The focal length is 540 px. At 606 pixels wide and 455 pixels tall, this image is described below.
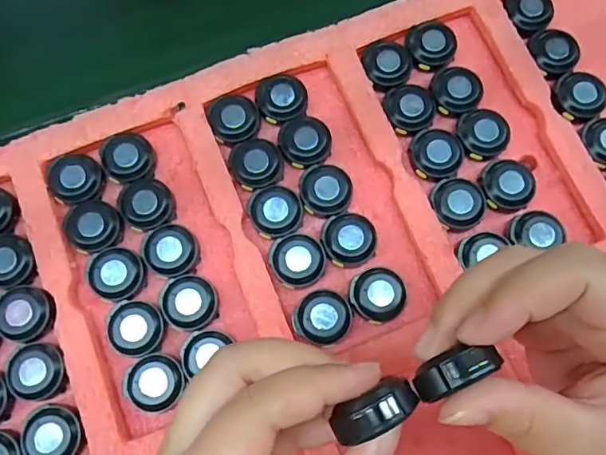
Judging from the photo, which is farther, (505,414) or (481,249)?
(481,249)

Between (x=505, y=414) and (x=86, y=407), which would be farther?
(x=86, y=407)

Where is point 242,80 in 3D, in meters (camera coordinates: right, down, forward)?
(-0.036, -0.087, 0.320)

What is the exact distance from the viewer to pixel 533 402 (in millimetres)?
170

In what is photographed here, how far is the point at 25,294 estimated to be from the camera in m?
0.29

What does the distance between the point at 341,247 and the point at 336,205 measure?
2.4 cm

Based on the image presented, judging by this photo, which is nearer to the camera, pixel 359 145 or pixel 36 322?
pixel 36 322

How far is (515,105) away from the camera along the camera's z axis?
0.33m

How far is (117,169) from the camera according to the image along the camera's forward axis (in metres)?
0.31

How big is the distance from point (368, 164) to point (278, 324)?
0.11m

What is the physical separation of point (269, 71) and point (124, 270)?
0.465 feet

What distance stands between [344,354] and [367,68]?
0.17m

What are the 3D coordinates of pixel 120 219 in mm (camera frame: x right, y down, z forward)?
(-102, -4, 301)

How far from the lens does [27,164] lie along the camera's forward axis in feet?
1.01

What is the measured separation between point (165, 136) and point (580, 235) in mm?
248

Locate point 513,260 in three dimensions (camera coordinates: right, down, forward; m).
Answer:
(0.071, 0.011, 0.182)

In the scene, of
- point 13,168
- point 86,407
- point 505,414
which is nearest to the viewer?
point 505,414

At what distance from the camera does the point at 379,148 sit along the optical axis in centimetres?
31.0

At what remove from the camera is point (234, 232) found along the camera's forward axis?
0.30 m

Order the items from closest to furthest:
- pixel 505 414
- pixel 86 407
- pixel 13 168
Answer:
1. pixel 505 414
2. pixel 86 407
3. pixel 13 168

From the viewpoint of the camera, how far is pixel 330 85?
332 millimetres

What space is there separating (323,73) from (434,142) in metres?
0.08

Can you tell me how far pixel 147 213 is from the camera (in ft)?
0.98
